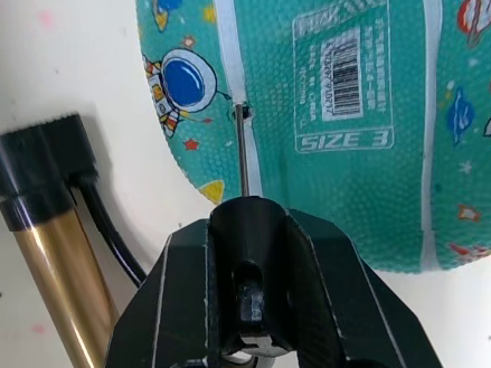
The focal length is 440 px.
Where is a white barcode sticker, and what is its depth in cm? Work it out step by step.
Pixel: (341, 39)
Edges: (339, 1), (345, 149)
Span in the image = sqrt((345 - 339)^2 + (149 - 1)^2) = 148 px
Real span: about 4.5 cm
Depth = focal length * real span / span in the image = 440 * 4.5 / 148 = 13.4 cm
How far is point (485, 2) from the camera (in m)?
0.104
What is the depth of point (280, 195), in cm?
15.3
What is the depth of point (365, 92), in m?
0.131
